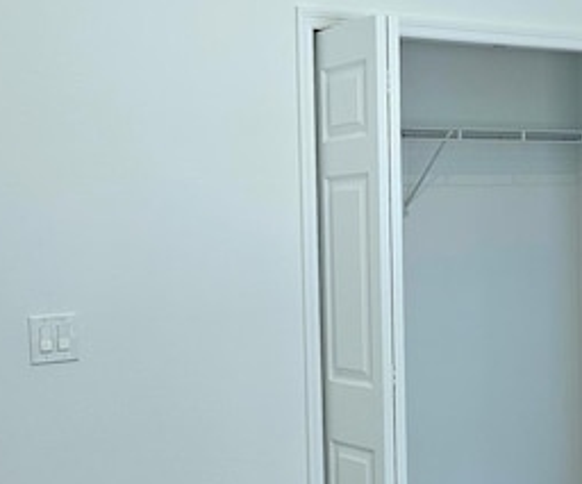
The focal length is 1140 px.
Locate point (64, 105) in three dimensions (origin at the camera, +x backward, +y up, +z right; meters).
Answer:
(-2.95, 0.35, -0.58)

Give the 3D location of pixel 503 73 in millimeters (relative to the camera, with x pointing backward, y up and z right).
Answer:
(-4559, 666, 846)

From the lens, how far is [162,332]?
3.09m

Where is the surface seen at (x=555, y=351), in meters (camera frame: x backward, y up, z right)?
(-4.73, -0.46, 1.11)

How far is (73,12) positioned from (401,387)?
4.38 feet

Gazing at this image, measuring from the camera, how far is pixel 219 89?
10.4 feet

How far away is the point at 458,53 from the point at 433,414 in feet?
4.63

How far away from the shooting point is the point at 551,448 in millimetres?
4717

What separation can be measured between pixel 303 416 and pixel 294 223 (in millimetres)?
564

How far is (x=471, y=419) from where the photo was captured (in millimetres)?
4530

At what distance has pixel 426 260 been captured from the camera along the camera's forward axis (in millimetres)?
4441

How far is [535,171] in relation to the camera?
4674 mm

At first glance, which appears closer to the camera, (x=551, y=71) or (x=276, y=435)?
(x=276, y=435)

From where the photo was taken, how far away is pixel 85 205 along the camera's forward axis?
298cm

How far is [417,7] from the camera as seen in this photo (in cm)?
349

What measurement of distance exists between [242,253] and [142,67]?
576mm

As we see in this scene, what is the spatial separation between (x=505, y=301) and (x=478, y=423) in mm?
512

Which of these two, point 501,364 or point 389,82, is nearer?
point 389,82

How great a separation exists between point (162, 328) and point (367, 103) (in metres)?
0.83

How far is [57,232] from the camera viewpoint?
2944mm
